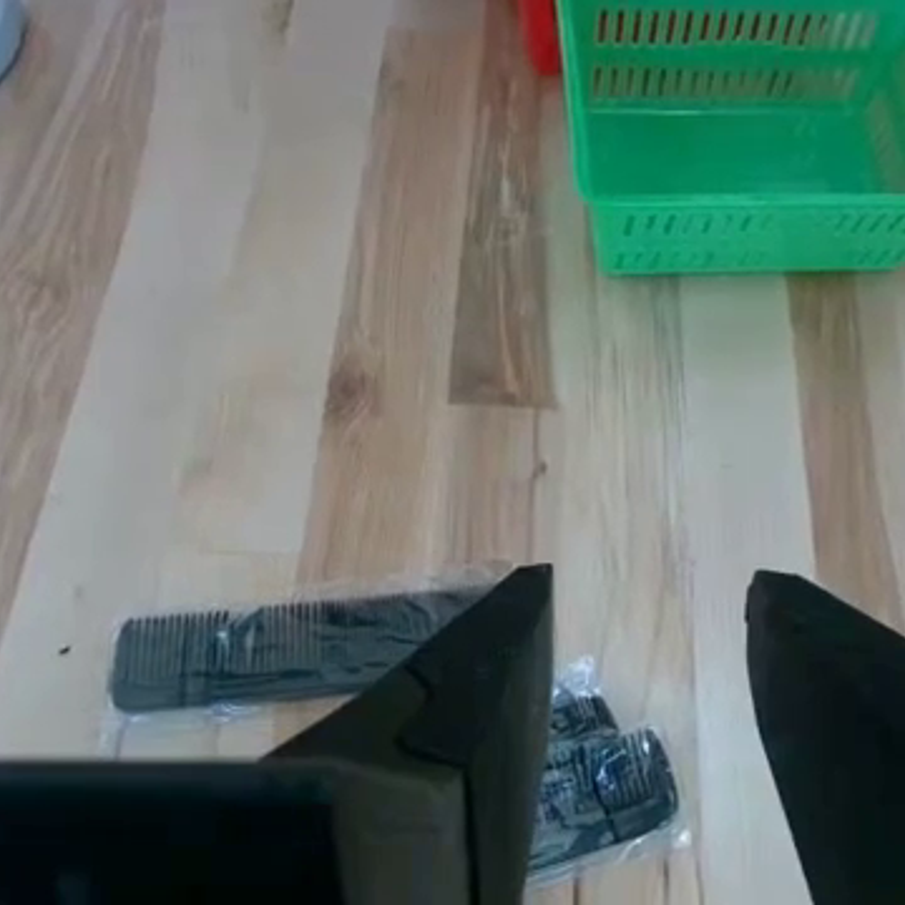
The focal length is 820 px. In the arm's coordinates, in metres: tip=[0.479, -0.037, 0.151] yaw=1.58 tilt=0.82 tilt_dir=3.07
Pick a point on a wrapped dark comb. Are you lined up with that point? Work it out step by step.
Wrapped dark comb: pixel (295, 647)
Going straight down, the gripper lands at: (568, 741)
Gap right in the picture ~ -0.087 m
Gap up in the picture ~ 0.028 m
Picture right, in the arm's axes = (cos(yaw), sin(yaw)) = (cos(1.58), sin(1.58)) = (-0.009, 1.000)
Picture up, in the arm's axes = (-sin(yaw), cos(yaw)) = (-1.000, -0.009)
Move = gap right * picture right + gap up * picture up = -0.087 * (-0.009, 1.000) + 0.028 * (-1.000, -0.009) = (-0.027, -0.087) m
Target = tip + move = (0.479, -0.037) + (-0.027, -0.087) = (0.452, -0.124) m
Length of the move = sqrt((-0.027)**2 + (-0.087)**2) = 0.091 m
Lined up (within 0.02 m)? 0.091 >= 0.02, so no
